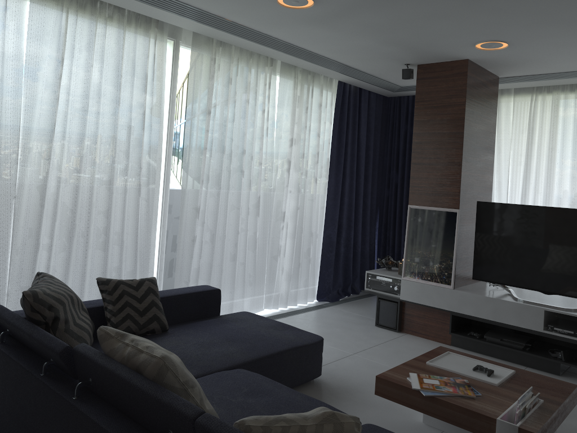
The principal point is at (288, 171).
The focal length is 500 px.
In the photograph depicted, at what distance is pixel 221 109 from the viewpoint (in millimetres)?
4526

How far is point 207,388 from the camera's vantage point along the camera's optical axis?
243cm

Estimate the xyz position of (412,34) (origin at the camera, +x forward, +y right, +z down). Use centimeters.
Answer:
(385, 96, -107)

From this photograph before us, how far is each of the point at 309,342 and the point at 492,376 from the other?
114cm

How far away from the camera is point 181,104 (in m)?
4.45

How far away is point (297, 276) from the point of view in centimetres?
539

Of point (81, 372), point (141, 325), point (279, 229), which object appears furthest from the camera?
point (279, 229)

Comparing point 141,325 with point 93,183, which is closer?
point 141,325

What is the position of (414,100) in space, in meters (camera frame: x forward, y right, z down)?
(6.38, 1.61, -0.92)

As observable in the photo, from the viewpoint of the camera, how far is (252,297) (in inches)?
192

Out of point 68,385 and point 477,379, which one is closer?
point 68,385

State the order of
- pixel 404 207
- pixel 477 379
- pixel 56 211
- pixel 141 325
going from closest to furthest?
pixel 477 379
pixel 141 325
pixel 56 211
pixel 404 207

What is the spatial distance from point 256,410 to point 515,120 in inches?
182

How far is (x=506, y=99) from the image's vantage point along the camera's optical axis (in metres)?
5.66

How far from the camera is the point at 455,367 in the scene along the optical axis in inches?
113

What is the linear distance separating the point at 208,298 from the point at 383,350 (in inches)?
60.8

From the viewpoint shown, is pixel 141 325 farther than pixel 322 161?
No

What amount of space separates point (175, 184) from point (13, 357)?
2.26m

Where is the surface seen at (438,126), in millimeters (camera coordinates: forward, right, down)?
(4598, 1382, -425)

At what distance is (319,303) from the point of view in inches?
222

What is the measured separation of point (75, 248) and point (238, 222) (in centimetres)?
151

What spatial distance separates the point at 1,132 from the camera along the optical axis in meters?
3.20

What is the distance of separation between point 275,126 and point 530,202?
2923 mm
